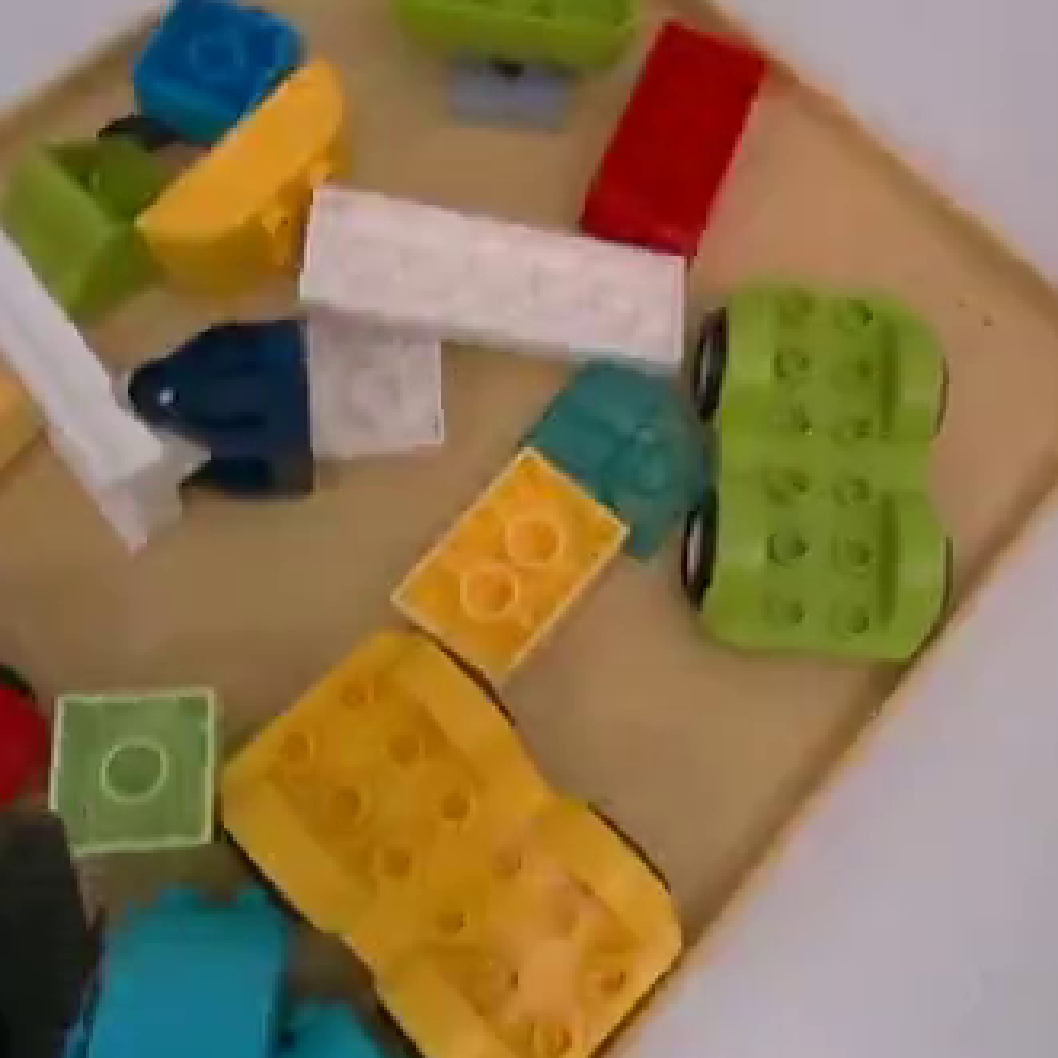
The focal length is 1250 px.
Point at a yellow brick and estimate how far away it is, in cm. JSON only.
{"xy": [509, 564], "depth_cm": 28.9}
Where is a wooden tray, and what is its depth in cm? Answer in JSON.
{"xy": [1030, 385], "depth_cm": 35.3}
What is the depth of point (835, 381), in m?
0.32
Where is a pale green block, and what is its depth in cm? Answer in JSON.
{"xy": [135, 768], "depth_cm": 25.9}
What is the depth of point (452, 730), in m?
0.27
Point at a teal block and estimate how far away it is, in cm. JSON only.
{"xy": [618, 449], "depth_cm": 31.2}
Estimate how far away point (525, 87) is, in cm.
34.9
